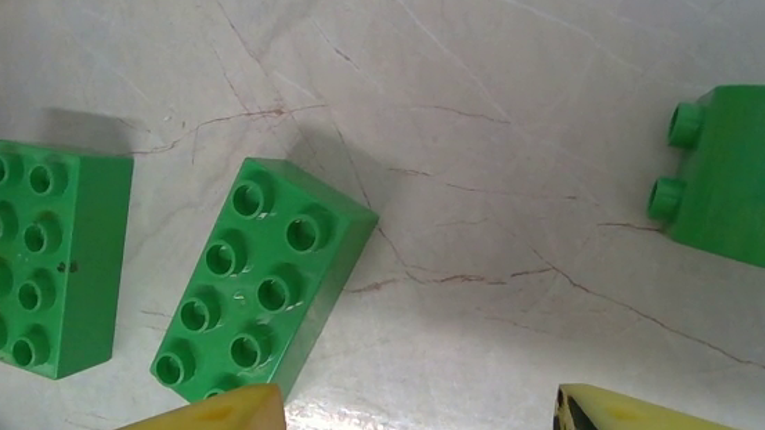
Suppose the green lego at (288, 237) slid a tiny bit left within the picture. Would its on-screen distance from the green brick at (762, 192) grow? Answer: yes
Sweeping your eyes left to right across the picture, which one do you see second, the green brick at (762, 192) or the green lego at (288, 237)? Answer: the green brick
